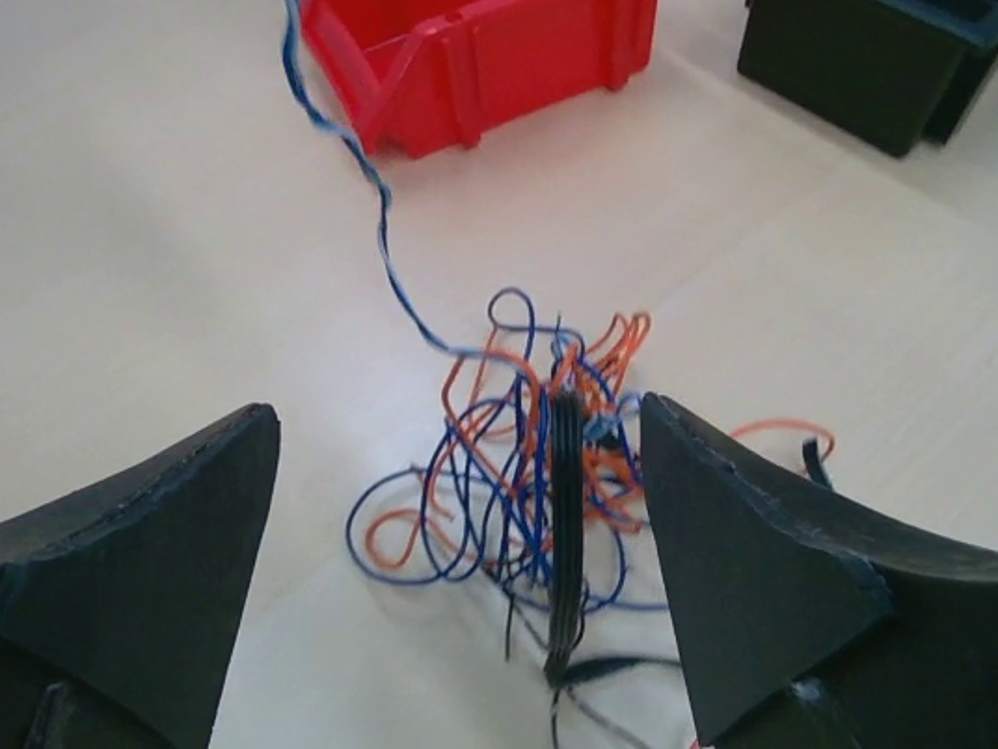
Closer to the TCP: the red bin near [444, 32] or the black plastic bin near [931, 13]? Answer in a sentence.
From the fingertips, the nearer of the red bin near [444, 32] and the black plastic bin near [931, 13] is the red bin.
